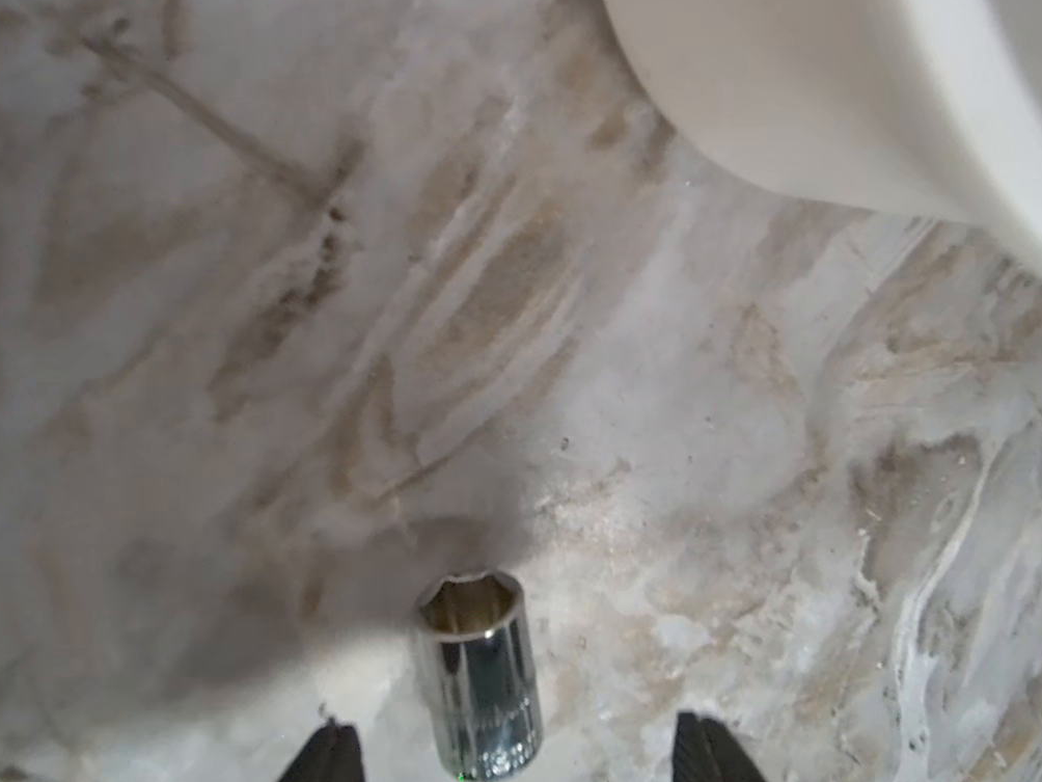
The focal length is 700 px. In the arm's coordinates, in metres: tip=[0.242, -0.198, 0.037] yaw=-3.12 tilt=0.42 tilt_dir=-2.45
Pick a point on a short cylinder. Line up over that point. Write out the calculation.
Short cylinder: pixel (480, 663)
Going straight down, the gripper lands at: (497, 701)
Offset right in the image ≈ -0.003 m
Offset up in the image ≈ 0.007 m
Image right, in the arm's axes = (cos(yaw), sin(yaw)) = (cos(-3.12), sin(-3.12)) = (-1.000, -0.022)
Image up, in the arm's axes = (-sin(yaw), cos(yaw)) = (0.022, -1.000)
Move = offset right × image right + offset up × image up = -0.003 × (-1.000, -0.022) + 0.007 × (0.022, -1.000) = (0.003, -0.007) m
Goal = tip + move = (0.242, -0.198) + (0.003, -0.007) = (0.245, -0.205) m
Distance to move = √(0.003² + (-0.007)²) = 0.008 m
Already lined up (within 0.02 m)? 0.008 < 0.02, so yes
